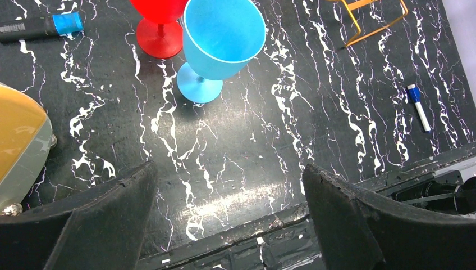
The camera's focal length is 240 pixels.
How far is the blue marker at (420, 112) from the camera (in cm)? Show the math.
Actual size ≈ 10.9 cm
Edge pixels: (411, 84), (426, 131)
Size in the image = √((426 − 411)² + (131 − 84)²) = 49 px
Depth = focal length × actual size / size in the image = 240 × 10.9 / 49 = 53.4 cm
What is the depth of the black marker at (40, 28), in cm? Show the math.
Actual size ≈ 2.6 cm
Edge pixels: (39, 17), (42, 37)
Size in the image = √((42 − 39)² + (37 − 17)²) = 20 px
Depth = focal length × actual size / size in the image = 240 × 2.6 / 20 = 31.2 cm
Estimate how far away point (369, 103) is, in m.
0.50
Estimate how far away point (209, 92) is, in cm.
39.7
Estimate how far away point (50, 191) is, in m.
0.32
